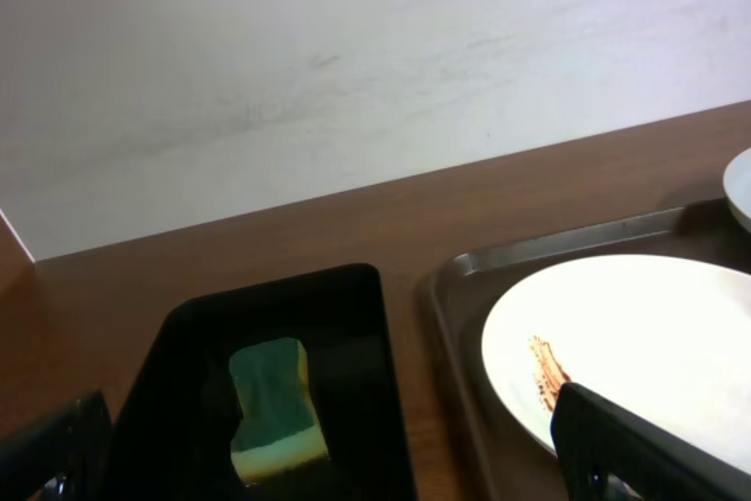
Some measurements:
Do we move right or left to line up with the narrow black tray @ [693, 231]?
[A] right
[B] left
A
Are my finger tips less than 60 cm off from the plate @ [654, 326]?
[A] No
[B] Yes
B
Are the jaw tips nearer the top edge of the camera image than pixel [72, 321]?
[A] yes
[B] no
B
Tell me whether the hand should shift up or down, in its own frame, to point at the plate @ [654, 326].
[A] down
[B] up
A
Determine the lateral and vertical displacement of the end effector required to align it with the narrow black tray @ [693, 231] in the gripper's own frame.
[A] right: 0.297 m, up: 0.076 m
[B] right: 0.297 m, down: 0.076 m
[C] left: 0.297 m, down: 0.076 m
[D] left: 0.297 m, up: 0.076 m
B
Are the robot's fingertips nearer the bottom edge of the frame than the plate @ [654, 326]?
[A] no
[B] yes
B
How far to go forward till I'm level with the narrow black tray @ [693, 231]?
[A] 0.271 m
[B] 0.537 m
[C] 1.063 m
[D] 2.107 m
A
